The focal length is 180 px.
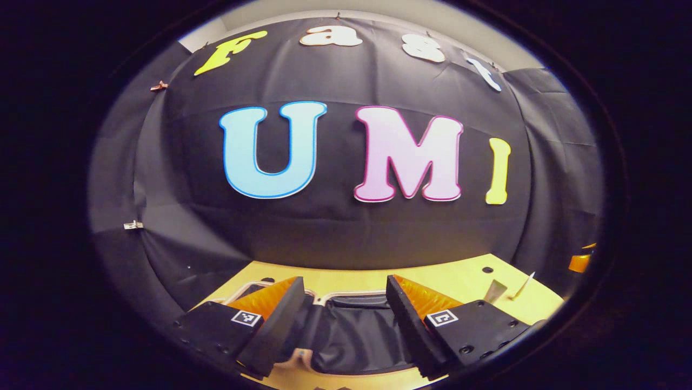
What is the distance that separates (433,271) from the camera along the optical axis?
562mm

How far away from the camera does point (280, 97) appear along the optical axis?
1.358 ft

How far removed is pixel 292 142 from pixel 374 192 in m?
0.276

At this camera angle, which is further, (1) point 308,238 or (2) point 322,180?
(1) point 308,238

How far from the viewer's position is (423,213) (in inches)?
19.82

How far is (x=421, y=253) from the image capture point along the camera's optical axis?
0.557m

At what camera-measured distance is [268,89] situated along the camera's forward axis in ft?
1.323

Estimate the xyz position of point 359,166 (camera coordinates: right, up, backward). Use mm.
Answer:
(39, 101, -462)

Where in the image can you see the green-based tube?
(525, 284)

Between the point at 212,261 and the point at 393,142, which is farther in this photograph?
the point at 212,261

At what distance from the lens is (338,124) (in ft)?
1.441

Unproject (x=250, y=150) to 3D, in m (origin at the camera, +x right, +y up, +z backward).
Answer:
(-0.274, 0.156, -0.429)

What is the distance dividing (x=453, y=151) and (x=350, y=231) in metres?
0.442

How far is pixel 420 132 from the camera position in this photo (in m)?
0.451

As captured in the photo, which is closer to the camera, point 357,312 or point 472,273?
point 357,312

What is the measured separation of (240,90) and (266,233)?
574 mm

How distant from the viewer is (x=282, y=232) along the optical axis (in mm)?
533

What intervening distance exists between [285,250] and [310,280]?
0.152m
